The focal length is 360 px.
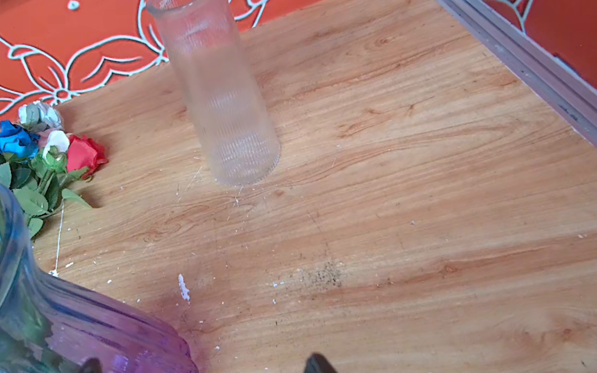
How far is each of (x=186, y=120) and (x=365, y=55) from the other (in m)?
0.254

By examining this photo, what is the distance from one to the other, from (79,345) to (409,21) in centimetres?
51.7

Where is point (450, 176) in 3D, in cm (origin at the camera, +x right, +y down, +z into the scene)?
(13.1, -1.0, 37.2)

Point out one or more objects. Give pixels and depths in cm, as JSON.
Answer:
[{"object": "vase", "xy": [127, 357], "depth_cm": 20.4}]

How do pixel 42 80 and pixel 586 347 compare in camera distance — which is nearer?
pixel 586 347

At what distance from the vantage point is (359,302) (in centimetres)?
31.6

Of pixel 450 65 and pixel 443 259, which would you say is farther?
pixel 450 65

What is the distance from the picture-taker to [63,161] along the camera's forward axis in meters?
0.429

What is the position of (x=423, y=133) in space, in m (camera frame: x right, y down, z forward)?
(0.120, -0.052, 0.407)

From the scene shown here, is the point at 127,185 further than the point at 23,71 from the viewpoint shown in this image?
No

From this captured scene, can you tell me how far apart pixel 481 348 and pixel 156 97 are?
490 mm

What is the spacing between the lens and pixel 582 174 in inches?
14.05

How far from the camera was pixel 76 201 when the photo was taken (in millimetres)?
428

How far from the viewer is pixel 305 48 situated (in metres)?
0.532

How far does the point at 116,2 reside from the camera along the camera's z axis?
0.524m

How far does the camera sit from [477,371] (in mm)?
282

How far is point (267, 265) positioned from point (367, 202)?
11.1 centimetres

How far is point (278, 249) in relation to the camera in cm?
35.2
